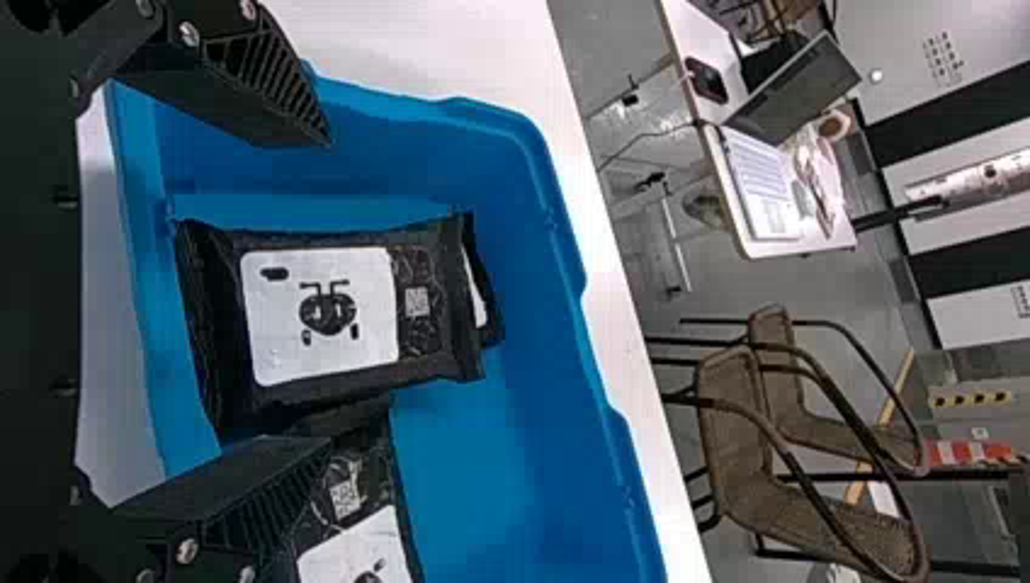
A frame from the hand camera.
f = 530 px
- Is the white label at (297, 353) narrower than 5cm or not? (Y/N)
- N
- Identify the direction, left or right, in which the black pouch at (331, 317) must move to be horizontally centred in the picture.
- right
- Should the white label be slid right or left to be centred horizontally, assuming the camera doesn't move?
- right
